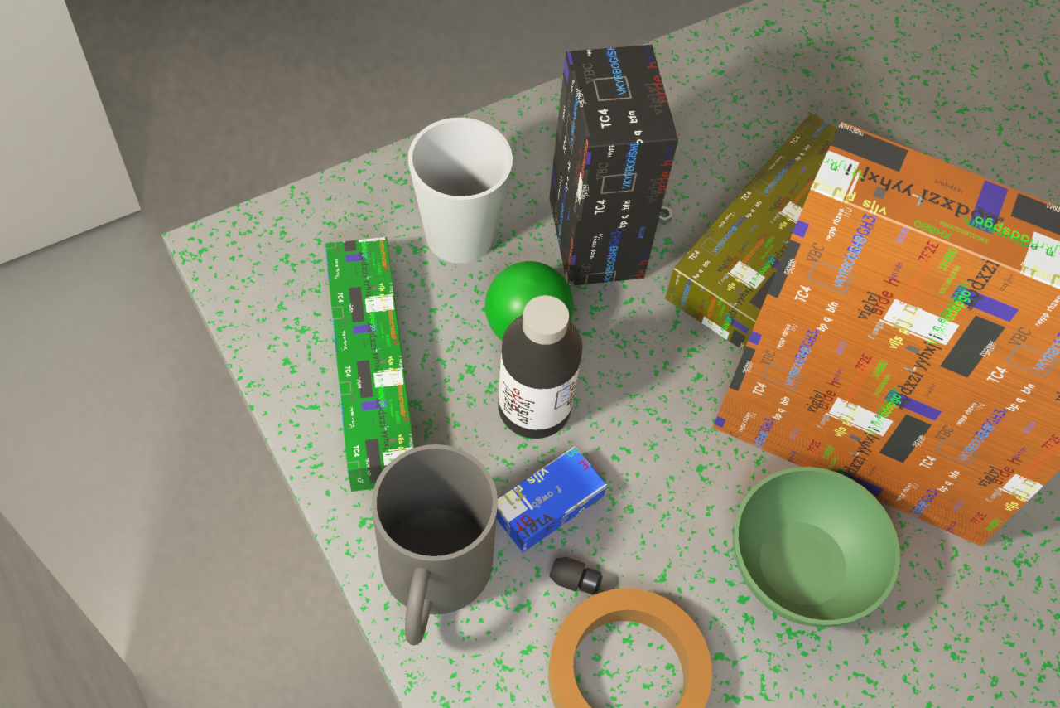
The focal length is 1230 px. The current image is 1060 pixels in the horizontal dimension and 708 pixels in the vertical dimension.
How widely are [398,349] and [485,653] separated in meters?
0.224

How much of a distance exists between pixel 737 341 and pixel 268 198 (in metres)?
0.393

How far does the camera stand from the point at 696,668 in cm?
80.0

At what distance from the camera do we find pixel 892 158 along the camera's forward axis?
26.66 inches

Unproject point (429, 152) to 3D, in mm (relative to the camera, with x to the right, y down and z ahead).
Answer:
(-76, -153, 933)

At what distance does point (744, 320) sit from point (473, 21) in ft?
5.166

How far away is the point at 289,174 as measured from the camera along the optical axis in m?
2.143

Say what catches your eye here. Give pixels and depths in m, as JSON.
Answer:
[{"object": "mug", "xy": [434, 521], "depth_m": 0.862}, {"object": "box", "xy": [549, 499], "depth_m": 0.856}]

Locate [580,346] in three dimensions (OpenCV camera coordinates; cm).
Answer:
(3.4, -0.5, 83.7)

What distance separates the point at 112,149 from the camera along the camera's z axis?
1939 millimetres

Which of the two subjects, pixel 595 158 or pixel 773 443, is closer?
pixel 595 158

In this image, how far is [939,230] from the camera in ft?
2.148

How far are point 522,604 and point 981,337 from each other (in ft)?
1.143

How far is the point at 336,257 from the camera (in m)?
0.926

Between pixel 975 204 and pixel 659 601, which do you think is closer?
pixel 975 204

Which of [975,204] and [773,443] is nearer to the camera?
[975,204]

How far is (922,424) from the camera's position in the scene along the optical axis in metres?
0.793

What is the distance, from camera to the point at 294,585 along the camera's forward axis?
177.6 centimetres
